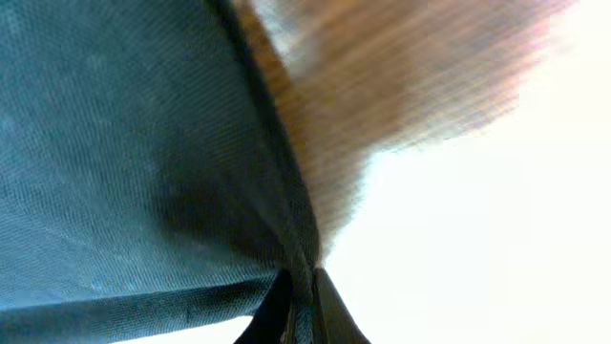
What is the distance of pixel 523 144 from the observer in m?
0.074

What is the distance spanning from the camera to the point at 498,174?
0.260 feet

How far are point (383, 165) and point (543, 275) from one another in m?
0.067

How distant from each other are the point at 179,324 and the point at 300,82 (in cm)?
9.2

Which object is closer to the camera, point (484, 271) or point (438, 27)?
point (438, 27)

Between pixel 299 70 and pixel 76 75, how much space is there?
0.049m

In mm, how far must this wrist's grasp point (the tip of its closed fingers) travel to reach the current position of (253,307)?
20

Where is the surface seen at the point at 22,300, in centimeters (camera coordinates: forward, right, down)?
(10.5, -9.6, 4.4)

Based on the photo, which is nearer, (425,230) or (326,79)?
(326,79)

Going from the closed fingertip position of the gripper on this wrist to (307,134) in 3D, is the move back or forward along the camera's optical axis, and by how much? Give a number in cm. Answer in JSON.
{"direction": "back", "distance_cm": 1.9}

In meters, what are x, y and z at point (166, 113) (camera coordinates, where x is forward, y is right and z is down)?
(0.072, -0.032, -0.013)

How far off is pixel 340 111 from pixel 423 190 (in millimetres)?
32

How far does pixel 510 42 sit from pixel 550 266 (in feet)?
0.238

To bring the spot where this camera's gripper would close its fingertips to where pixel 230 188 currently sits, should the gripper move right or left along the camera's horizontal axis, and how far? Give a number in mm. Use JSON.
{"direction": "left", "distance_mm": 19}

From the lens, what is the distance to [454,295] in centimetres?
10.5

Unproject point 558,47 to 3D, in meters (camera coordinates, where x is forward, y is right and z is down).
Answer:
(0.063, 0.052, -0.025)

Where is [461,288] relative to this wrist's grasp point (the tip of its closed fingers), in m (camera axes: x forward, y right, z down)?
(0.008, 0.053, 0.004)

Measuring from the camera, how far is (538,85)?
6.7 cm

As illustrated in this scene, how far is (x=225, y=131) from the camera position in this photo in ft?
0.244

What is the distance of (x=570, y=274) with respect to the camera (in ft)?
0.315

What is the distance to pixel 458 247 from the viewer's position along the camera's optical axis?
0.093 metres

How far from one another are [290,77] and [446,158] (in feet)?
0.143

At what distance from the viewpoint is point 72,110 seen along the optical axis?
72 mm

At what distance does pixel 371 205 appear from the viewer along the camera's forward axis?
0.087 m
